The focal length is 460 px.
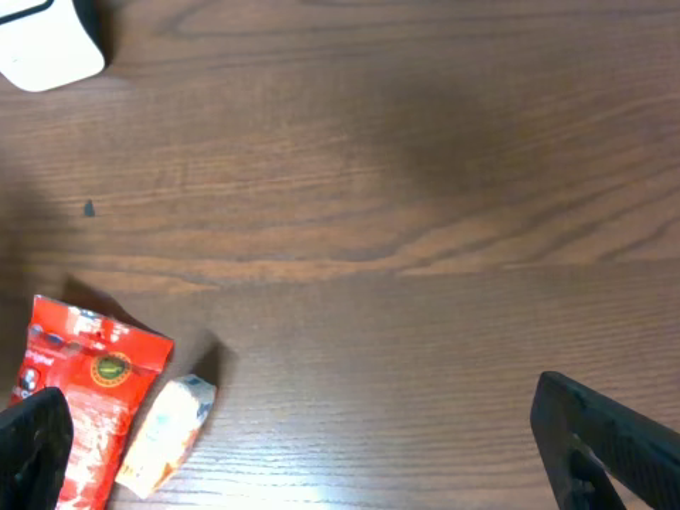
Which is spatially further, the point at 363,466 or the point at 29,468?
the point at 363,466

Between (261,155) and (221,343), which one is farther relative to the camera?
(261,155)

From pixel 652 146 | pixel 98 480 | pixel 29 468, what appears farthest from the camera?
pixel 652 146

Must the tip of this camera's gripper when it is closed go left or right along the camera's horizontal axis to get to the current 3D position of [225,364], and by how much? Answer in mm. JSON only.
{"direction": "left", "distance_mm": 78}

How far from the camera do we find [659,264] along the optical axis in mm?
349

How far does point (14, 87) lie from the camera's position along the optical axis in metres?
0.405

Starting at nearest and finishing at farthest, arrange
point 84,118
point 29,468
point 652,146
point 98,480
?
point 29,468 → point 98,480 → point 652,146 → point 84,118

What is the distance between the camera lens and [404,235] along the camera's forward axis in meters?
0.361

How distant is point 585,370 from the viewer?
1.105ft

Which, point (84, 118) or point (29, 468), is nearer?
point (29, 468)

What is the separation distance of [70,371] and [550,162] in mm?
394

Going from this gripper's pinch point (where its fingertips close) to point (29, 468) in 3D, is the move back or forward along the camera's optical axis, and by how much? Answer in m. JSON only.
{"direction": "back", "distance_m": 0.017}

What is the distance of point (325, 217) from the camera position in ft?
1.203

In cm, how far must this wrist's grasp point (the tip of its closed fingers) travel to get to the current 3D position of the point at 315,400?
25.6

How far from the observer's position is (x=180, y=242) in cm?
36.8

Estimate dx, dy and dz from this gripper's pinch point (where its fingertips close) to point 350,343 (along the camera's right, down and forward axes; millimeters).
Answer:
(18, 32, 253)

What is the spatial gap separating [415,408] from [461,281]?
9.9 centimetres

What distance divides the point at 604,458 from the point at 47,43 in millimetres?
446

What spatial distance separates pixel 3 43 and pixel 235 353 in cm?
31.6

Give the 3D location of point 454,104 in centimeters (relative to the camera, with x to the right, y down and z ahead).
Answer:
(9.0, -12.1, 38.0)

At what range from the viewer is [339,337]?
34.8cm

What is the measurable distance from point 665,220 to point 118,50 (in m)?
0.472

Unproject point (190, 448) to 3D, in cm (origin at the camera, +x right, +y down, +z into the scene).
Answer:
(-11.3, 14.6, 33.6)

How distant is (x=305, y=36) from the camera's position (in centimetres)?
39.8

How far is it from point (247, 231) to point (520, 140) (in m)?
0.225

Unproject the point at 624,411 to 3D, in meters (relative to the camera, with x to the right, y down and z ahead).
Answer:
(0.046, 0.025, 0.080)

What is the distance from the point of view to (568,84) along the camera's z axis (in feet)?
1.242
